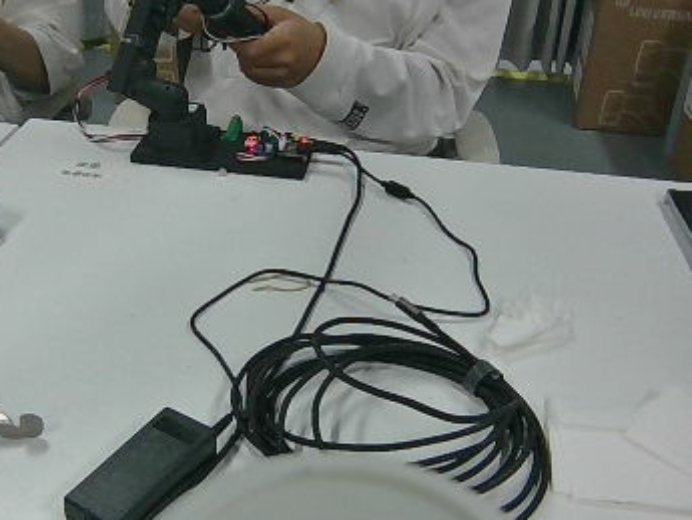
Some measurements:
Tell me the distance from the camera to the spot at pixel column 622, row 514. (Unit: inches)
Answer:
25.0
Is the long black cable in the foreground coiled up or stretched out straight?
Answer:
Coiled up
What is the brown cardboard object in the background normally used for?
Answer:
Packing and storing things
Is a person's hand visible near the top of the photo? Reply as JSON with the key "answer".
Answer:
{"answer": "yes"}
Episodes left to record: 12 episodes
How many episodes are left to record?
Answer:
There are 12 episodes left to record.
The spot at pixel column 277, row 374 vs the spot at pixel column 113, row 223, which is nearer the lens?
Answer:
spot at pixel column 277, row 374
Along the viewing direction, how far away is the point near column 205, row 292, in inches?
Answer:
32.4
